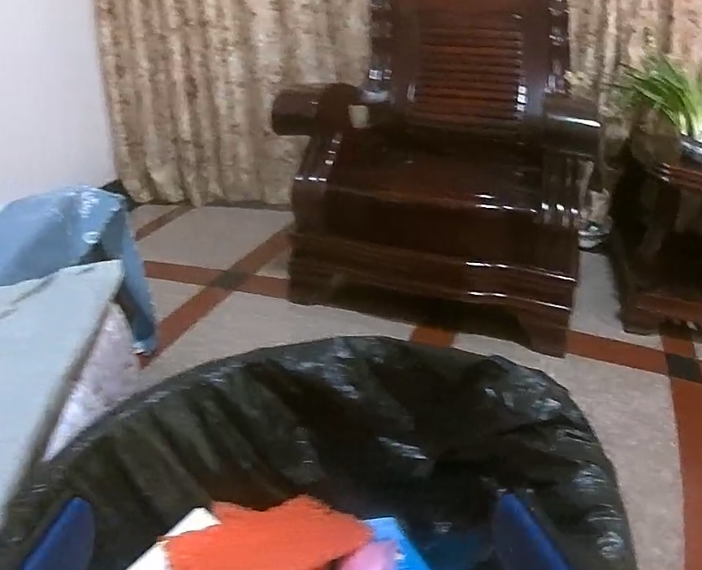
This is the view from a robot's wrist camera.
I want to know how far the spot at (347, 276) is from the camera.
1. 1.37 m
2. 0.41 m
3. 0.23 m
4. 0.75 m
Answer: 1.
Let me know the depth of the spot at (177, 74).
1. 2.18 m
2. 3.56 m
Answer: 1.
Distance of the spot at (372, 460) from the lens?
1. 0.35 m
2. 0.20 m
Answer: 1.
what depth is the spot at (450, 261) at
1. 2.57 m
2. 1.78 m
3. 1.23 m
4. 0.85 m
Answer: 3.
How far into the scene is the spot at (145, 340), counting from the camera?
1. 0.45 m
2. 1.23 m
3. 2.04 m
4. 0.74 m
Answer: 2.
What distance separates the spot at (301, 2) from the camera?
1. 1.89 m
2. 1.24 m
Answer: 1.
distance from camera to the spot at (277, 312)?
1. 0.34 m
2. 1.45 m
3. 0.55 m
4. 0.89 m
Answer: 2.
